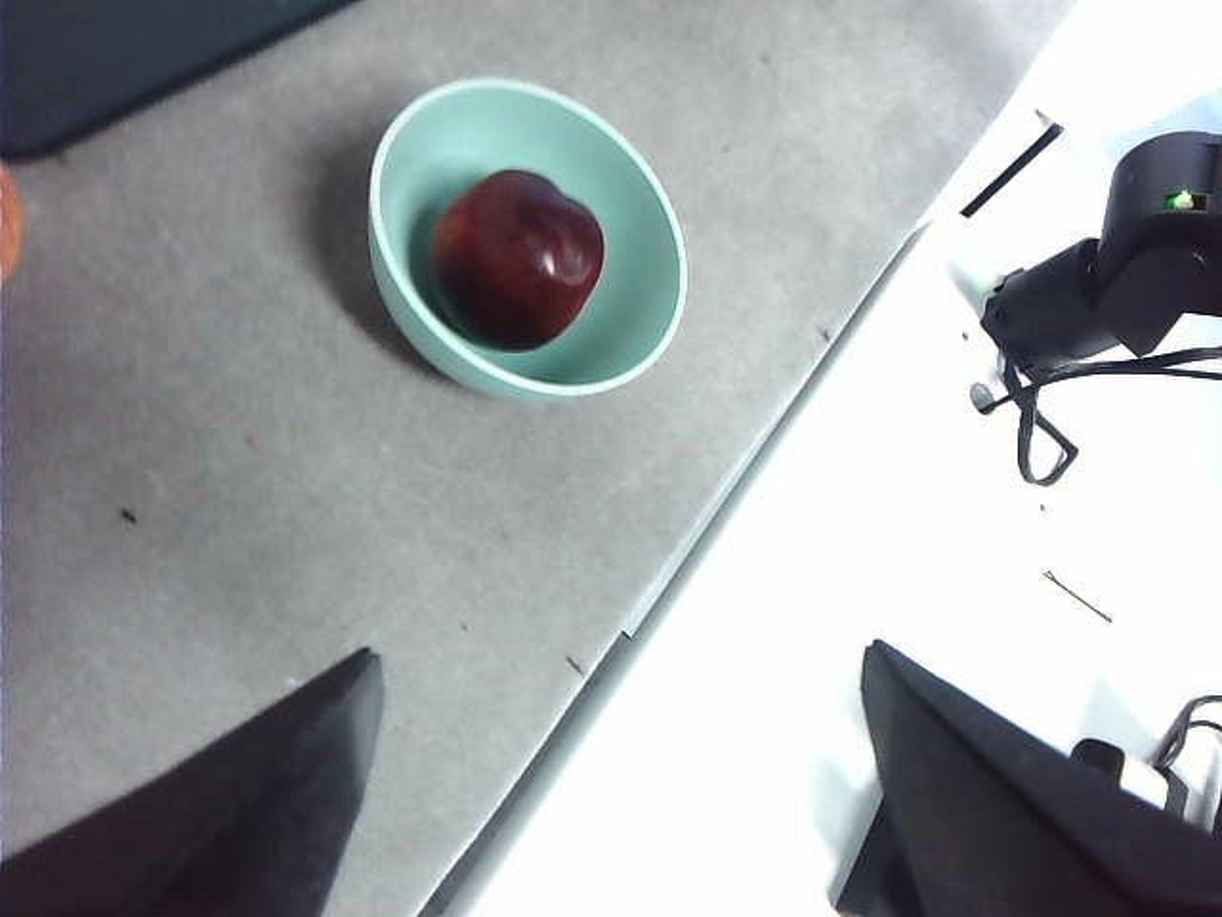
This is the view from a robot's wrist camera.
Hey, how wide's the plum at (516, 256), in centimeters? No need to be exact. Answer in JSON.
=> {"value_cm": 6}
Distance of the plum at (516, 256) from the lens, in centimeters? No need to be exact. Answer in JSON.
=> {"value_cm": 30}
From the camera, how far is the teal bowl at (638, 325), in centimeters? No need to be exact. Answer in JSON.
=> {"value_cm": 34}
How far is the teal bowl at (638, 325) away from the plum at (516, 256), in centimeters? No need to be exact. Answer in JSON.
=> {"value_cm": 6}
